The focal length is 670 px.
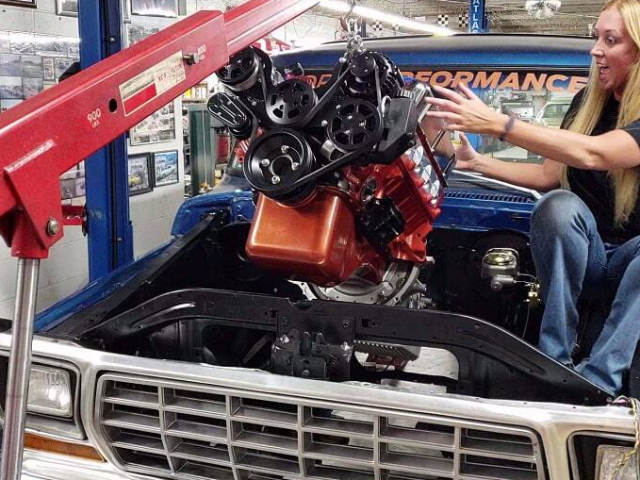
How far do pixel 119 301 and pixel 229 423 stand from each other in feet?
1.97

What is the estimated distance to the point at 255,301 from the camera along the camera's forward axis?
5.34 feet

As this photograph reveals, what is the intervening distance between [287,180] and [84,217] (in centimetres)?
161

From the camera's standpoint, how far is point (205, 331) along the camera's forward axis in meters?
1.96

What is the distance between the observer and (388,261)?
1931 mm

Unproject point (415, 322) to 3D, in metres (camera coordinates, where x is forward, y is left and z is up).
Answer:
(1.52, -0.22, -0.19)

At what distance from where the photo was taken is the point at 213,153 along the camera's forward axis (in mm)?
6389

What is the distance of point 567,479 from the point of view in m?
1.29

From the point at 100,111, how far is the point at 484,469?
1.01 metres

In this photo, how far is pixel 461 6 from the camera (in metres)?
16.7

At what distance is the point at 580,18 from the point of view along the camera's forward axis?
1886 centimetres

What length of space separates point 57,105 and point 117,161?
188 cm

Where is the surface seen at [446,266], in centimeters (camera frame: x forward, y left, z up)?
(240, -45, -9)

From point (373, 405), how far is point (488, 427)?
0.23 metres

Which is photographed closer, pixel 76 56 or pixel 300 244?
pixel 300 244

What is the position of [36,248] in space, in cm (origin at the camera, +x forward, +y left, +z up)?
(89, 37, -1)

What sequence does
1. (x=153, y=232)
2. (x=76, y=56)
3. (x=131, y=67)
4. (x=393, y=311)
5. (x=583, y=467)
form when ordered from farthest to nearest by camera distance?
(x=153, y=232)
(x=76, y=56)
(x=393, y=311)
(x=583, y=467)
(x=131, y=67)

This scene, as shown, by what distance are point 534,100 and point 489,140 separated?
215 millimetres

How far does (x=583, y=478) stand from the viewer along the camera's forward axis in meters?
1.30

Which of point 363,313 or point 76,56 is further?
point 76,56

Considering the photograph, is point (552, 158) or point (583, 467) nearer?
point (583, 467)

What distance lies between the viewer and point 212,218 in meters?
2.34

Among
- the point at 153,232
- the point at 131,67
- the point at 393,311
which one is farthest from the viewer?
the point at 153,232
